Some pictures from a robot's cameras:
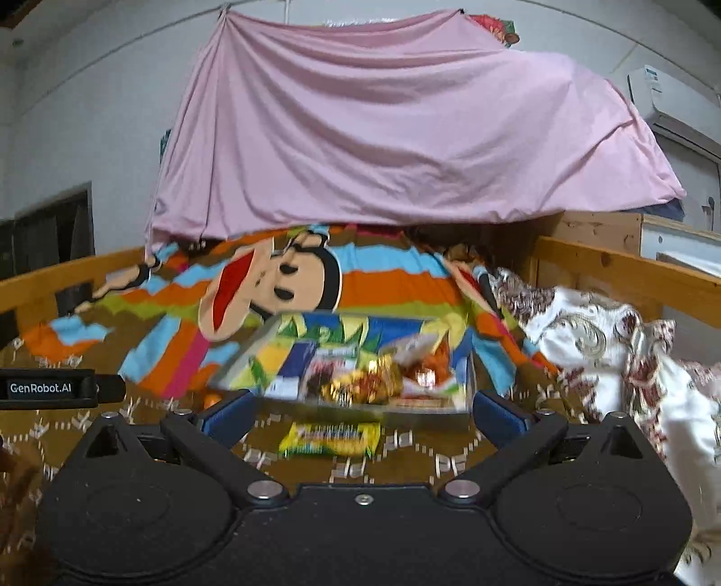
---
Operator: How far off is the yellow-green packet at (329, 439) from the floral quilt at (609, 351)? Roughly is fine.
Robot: 37 centimeters
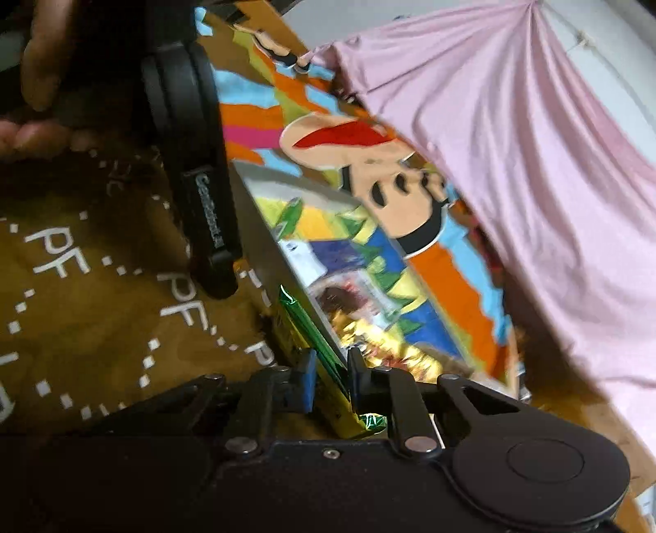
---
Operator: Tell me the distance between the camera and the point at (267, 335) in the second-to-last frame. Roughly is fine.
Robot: 58 centimeters
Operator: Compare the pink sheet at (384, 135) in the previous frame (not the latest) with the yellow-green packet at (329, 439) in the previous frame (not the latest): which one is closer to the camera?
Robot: the yellow-green packet
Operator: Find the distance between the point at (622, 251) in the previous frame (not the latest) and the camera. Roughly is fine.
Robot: 44 centimeters
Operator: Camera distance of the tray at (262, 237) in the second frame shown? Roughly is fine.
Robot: 22 centimeters
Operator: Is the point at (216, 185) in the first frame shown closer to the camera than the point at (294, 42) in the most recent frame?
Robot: no
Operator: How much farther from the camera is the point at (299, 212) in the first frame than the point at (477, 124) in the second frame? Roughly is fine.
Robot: 16 centimeters
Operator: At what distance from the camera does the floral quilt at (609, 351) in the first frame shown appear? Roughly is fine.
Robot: 35 centimeters
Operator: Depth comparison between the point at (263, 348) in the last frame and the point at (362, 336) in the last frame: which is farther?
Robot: the point at (362, 336) in the last frame
